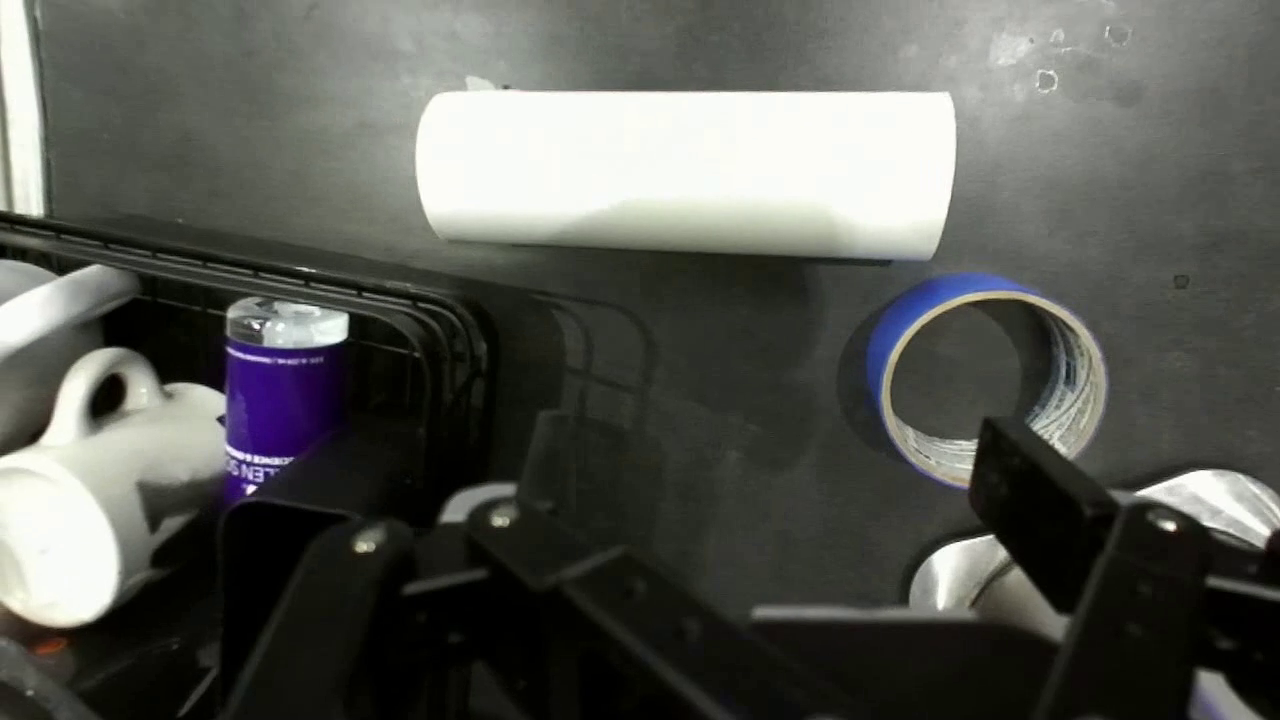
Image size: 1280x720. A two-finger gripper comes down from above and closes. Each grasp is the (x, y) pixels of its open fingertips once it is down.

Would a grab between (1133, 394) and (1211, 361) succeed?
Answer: No

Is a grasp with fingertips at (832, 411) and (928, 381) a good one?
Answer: Yes

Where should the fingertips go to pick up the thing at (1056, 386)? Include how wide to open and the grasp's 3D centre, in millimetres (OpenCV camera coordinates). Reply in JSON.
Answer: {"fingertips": [[1018, 332], [1071, 286]], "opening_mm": 27, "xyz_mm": [169, -21, 309]}

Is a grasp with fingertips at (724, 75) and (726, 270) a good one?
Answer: Yes

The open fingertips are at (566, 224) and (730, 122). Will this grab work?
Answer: No

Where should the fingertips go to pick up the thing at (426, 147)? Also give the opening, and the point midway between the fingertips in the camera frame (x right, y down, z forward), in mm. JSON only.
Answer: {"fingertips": [[674, 274], [680, 68]], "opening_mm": 84, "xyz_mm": [15, -78, 309]}

